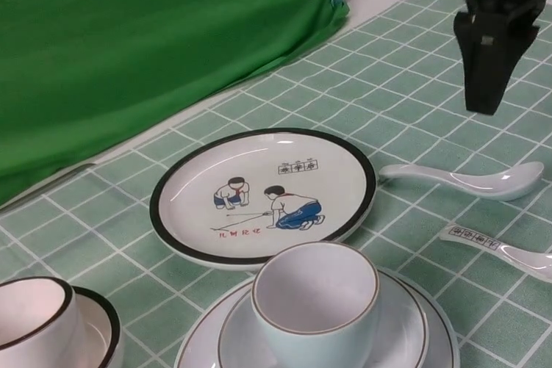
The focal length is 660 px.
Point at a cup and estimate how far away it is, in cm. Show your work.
Position in the image: (314, 289)
Endpoints: (257, 316), (378, 316)
Span in the image = 378 - 257 = 121 px
Real span ≈ 6.7 cm
Depth = focal length × real span / span in the image = 660 × 6.7 / 121 = 36.5 cm
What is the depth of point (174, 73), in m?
0.70
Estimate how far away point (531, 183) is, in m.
0.55
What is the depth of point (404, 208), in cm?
56.7
